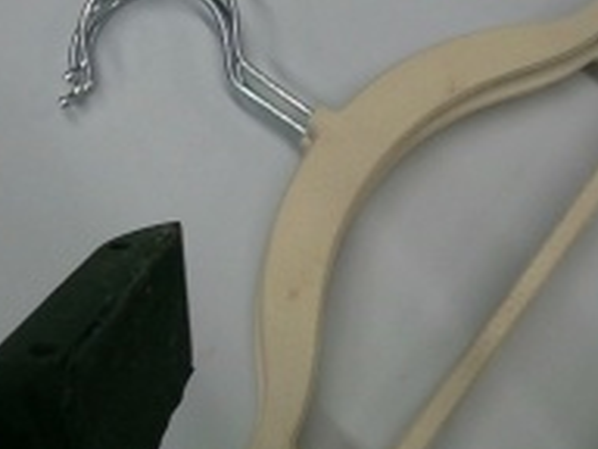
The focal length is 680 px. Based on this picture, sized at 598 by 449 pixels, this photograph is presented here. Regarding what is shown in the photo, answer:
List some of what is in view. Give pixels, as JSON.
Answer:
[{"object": "cream plastic hanger", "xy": [437, 235]}]

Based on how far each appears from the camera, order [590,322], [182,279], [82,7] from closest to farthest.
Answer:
[182,279], [590,322], [82,7]

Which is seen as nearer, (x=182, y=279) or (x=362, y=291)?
(x=182, y=279)

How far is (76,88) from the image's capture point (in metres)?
0.207

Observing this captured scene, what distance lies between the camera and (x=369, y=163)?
18.5cm

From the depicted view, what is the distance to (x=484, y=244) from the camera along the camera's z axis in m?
0.185

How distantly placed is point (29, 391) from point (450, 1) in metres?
0.175

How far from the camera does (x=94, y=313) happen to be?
3.03 inches

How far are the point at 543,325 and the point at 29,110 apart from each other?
6.31 inches

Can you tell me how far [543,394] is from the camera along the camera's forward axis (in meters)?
0.174

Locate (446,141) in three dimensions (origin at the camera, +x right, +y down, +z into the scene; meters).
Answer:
(0.043, -0.024, 0.193)

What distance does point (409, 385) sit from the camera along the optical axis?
17.8cm

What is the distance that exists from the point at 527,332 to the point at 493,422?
26 millimetres

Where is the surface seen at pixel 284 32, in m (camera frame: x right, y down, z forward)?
(-0.004, -0.058, 0.206)

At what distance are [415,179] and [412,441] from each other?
7.1cm

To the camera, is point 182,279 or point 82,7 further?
point 82,7

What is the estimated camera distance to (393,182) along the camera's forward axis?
191 mm

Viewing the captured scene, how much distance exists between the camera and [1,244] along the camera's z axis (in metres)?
0.199
